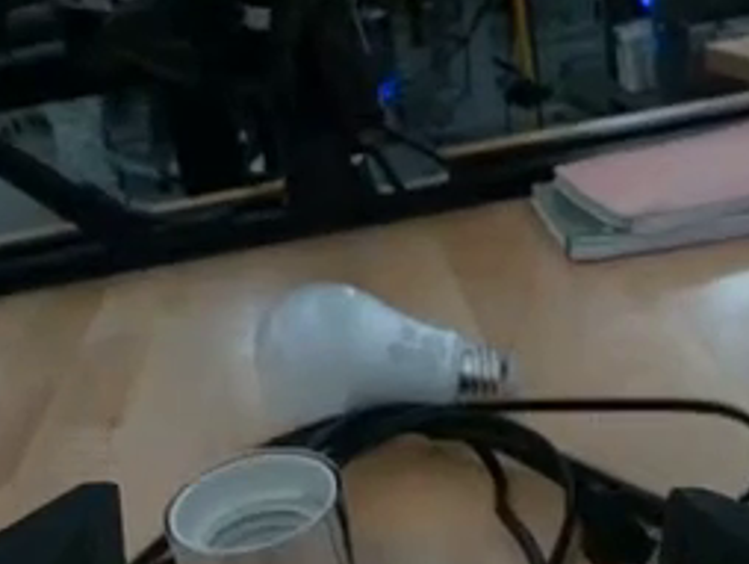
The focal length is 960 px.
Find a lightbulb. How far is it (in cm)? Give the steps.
Location: (349, 355)
Opposite edges: (259, 362), (454, 331)
Apparent size = √((454 − 259)² + (362 − 331)²) = 197 px
Real size ≈ 8.0 cm
Distance from the camera = focal length × real size ÷ apparent size = 960 × 8.0 ÷ 197 = 39.0 cm
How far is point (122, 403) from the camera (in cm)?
48.5
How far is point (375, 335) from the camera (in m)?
0.377
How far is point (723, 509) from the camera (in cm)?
9.6
